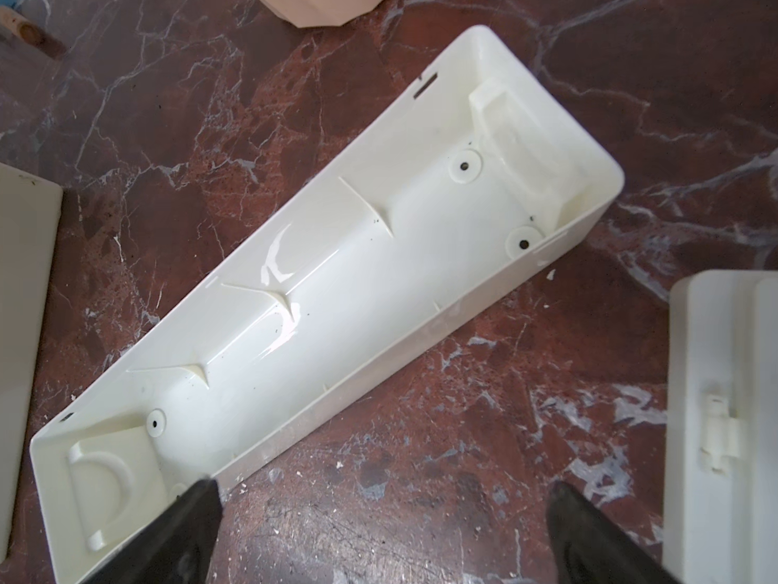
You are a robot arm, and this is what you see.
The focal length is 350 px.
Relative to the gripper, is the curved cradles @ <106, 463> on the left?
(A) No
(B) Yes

B

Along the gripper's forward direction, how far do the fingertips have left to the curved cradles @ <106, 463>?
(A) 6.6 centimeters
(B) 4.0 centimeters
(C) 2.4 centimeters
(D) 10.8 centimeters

D

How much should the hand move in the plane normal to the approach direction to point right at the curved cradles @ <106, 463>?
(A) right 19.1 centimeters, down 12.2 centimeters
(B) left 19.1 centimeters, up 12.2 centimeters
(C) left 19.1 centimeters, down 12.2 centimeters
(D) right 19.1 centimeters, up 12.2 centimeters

C

